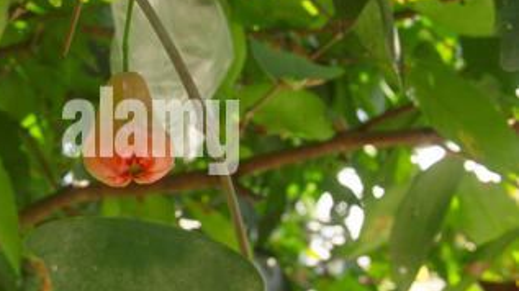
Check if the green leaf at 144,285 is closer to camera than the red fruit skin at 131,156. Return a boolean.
true
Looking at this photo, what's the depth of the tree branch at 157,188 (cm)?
137.0
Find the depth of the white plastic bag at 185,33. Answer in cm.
113.2
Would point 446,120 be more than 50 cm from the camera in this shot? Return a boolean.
true
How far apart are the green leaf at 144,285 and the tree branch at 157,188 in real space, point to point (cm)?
55.2
